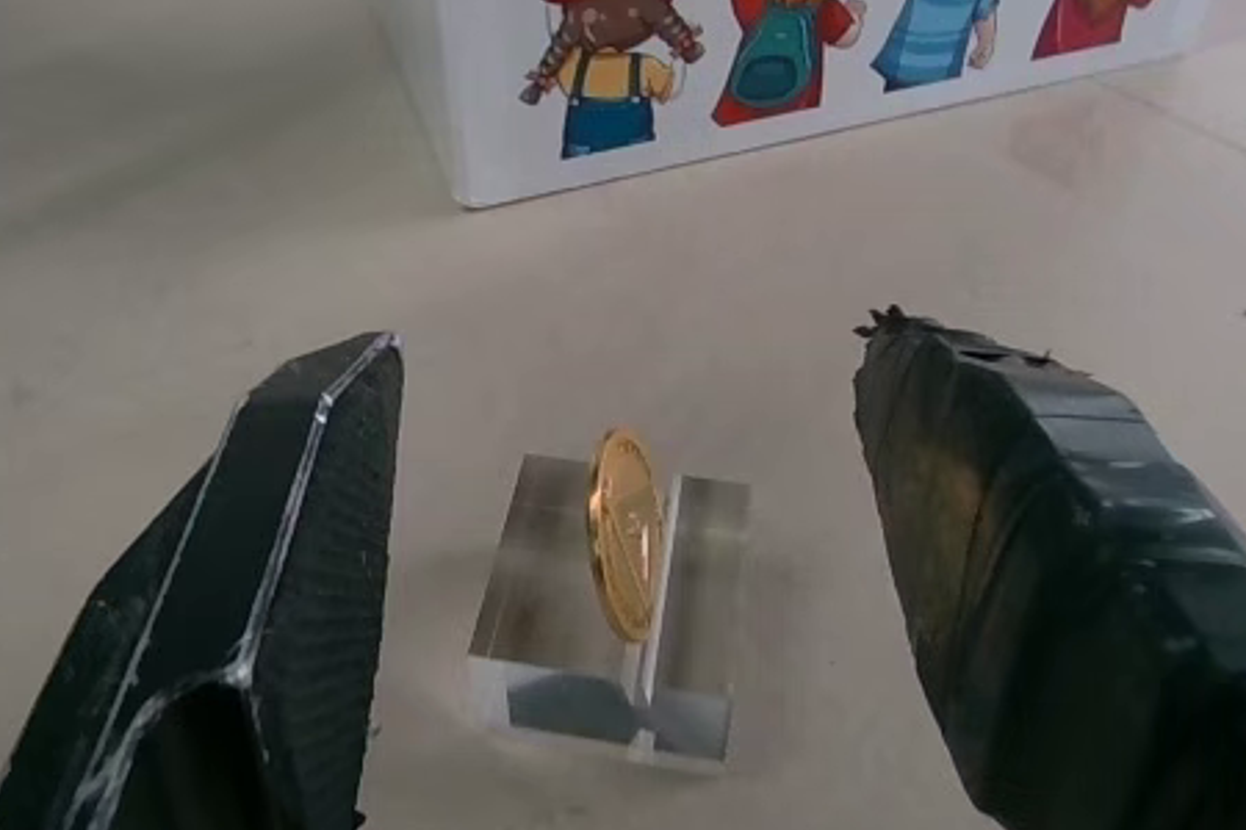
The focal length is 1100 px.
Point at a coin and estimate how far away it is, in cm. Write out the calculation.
Pixel: (624, 491)
Edges: (625, 432), (625, 637)
Apparent size = 637 - 432 = 205 px
True size ≈ 2.4 cm
Depth = focal length × true size / apparent size = 1100 × 2.4 / 205 = 12.9 cm
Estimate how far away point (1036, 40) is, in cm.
22.8
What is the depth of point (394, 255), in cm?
21.2
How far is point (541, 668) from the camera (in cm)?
12.9
